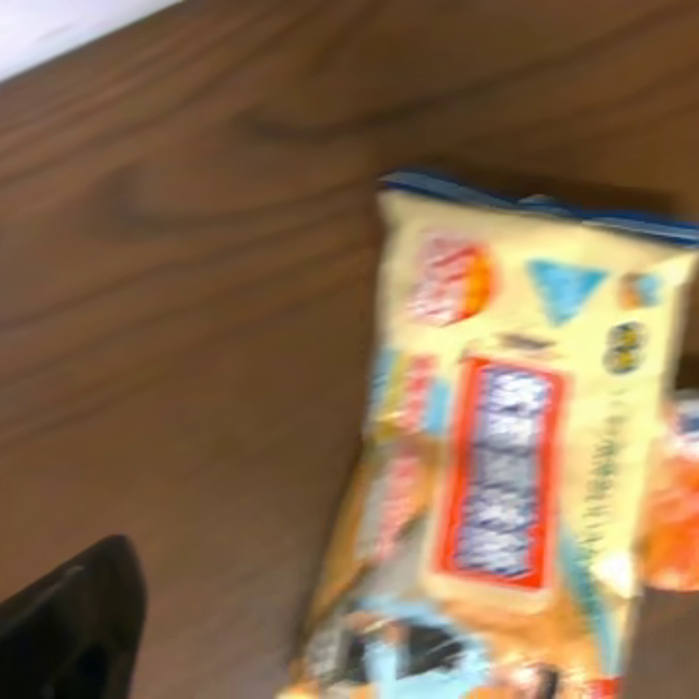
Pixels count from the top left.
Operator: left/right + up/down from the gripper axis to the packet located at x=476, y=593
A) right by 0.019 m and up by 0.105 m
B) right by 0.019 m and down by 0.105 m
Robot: B
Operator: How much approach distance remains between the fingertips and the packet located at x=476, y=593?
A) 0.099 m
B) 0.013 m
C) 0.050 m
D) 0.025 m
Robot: A
